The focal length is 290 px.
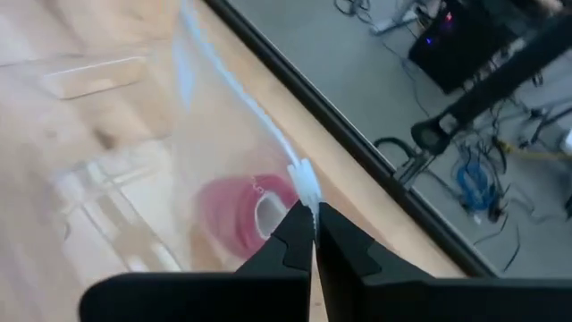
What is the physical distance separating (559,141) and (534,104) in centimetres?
35.5

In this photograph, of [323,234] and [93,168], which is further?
[93,168]

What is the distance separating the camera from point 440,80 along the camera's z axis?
7.162 ft

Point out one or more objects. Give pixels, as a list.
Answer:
- hollow core (268, 213)
- clear plastic bag (215, 116)

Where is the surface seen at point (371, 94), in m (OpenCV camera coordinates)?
(0.564, -0.459, 1.949)

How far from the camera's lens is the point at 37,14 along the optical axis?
321 millimetres

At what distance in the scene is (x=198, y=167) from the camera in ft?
0.957

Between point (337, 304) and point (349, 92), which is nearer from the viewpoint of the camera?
point (337, 304)

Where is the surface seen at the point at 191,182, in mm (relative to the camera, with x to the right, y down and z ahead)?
(-95, 20, 285)

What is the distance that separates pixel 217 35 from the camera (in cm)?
40.4

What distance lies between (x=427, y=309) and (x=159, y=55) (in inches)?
15.28

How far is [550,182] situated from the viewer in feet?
6.739

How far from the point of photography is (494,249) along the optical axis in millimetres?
1567

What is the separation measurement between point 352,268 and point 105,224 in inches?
9.76

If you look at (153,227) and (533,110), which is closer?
(153,227)

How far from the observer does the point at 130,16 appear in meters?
0.366

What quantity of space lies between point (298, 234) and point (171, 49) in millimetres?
362

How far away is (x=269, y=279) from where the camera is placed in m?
0.035
